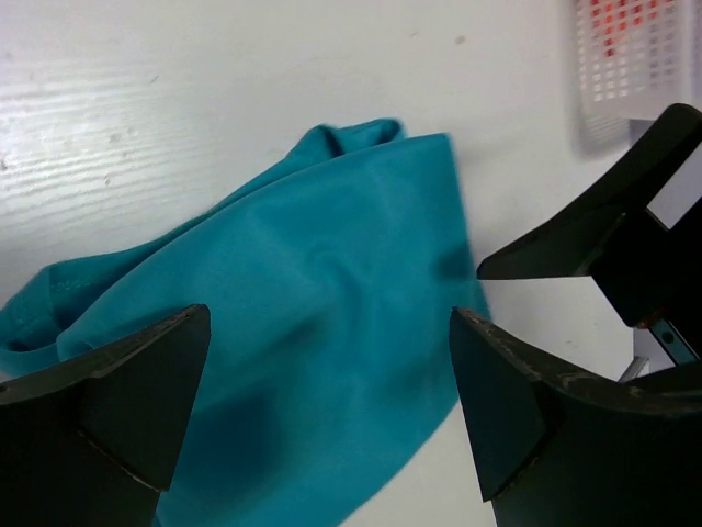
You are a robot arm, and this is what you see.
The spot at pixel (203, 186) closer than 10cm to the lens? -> No.
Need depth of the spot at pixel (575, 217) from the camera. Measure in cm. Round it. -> 22cm.
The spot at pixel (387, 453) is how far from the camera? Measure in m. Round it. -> 0.26m.
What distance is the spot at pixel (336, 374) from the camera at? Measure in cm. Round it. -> 23cm.
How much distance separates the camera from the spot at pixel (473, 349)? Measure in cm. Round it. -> 12cm.
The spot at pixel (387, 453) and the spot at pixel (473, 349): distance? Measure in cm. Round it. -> 16cm.
